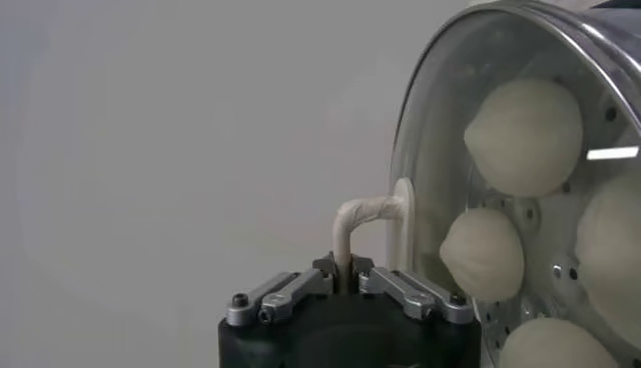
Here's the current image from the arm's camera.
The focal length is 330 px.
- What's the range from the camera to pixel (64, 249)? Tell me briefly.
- I'd say 49.6 cm.
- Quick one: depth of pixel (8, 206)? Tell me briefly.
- It's about 48.9 cm away.
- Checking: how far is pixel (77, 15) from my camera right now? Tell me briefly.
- 47.5 cm.
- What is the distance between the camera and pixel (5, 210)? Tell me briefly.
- 48.9 cm, roughly.
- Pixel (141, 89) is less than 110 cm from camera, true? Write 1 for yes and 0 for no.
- 1
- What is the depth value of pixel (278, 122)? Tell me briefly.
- Its depth is about 50.4 cm.
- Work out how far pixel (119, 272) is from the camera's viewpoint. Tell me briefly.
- The depth is 50.4 cm.
